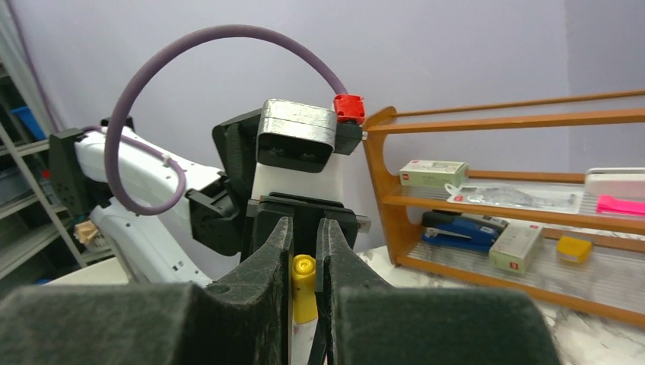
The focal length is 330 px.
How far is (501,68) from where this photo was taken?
68.1 centimetres

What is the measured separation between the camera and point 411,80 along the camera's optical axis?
0.677 m

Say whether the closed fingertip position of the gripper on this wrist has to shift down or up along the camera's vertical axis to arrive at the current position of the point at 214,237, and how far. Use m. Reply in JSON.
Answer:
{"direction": "down", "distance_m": 0.033}

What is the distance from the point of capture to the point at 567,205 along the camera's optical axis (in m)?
0.438

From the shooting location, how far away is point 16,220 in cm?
222.0

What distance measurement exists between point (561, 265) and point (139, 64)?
84.6 cm

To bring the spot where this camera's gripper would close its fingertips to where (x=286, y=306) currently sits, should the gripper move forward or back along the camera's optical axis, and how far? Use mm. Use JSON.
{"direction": "back", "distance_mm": 49}

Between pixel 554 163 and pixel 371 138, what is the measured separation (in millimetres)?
499

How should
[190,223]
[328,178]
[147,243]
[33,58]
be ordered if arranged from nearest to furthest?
1. [328,178]
2. [190,223]
3. [147,243]
4. [33,58]

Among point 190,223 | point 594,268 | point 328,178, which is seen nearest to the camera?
point 328,178

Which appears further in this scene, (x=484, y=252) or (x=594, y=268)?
(x=484, y=252)

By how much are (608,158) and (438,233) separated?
372 millimetres

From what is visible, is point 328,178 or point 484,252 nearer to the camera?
point 328,178

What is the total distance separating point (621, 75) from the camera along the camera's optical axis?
1.915 feet

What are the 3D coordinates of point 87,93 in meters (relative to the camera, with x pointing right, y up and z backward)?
(-0.467, 0.179, -0.640)

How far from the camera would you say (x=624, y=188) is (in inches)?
16.64

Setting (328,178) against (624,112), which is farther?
(624,112)

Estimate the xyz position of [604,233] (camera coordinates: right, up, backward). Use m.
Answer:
(0.496, -0.086, -0.578)

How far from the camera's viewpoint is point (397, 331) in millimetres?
32

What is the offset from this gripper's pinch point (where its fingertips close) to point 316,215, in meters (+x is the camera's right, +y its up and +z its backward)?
(0.002, 0.000, -0.052)

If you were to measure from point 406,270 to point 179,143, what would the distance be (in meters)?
0.529

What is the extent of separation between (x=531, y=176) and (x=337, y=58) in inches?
16.21

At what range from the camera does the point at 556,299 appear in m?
0.473

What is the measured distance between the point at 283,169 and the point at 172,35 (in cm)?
55.9

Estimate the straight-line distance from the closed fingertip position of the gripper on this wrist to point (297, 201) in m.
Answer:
0.058

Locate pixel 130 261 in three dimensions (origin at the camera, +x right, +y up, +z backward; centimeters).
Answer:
(-28.5, -11.2, -48.0)

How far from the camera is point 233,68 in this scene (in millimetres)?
642
